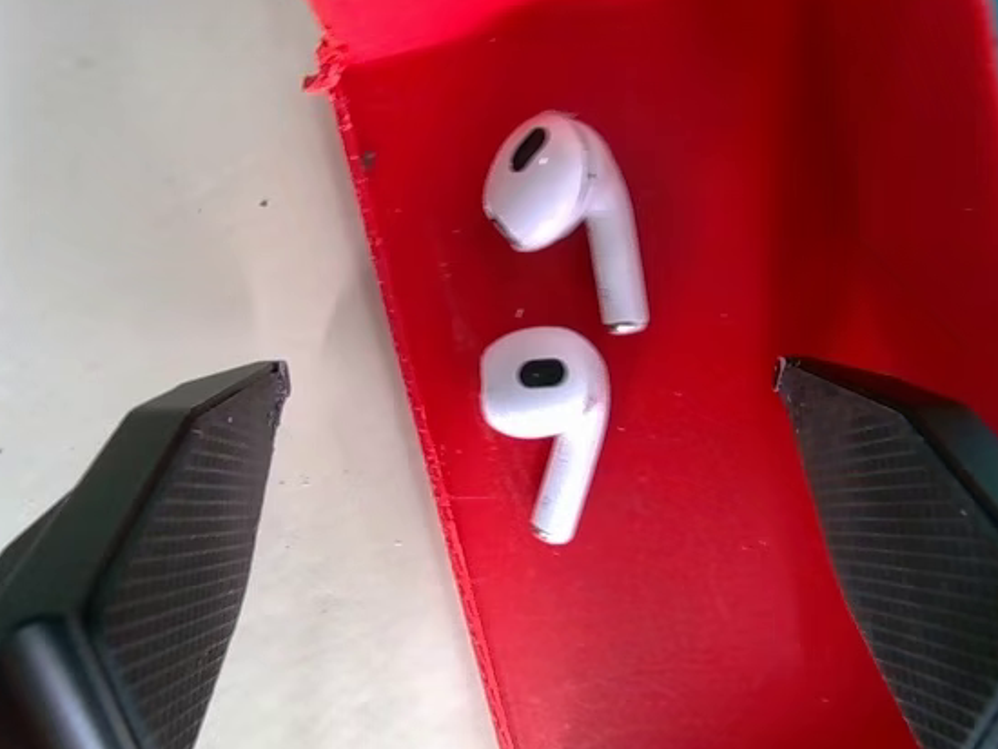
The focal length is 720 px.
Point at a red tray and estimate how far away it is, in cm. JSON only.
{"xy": [632, 633], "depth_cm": 12.7}
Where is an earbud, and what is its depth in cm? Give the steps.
Location: (552, 180)
Opposite edges: (503, 145), (642, 265)
Apparent size = √((642 − 503)² + (265 − 145)²) = 184 px
Physical size ≈ 3.0 cm
Depth = focal length × physical size ÷ apparent size = 720 × 3.0 ÷ 184 = 11.7 cm
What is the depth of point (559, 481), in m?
0.12
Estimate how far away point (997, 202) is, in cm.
9.6
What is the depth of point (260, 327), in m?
0.13
